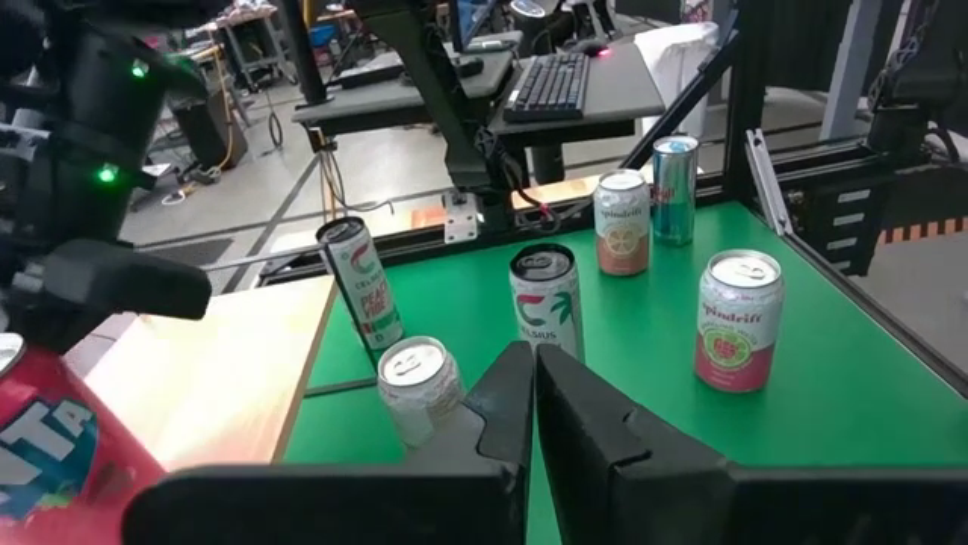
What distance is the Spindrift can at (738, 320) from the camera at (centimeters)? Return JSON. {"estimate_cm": 39.7}
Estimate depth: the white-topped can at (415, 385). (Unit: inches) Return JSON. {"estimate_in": 14.4}
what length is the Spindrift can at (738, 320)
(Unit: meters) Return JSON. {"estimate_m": 0.131}
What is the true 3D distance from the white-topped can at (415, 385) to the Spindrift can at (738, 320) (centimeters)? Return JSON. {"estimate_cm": 26.4}
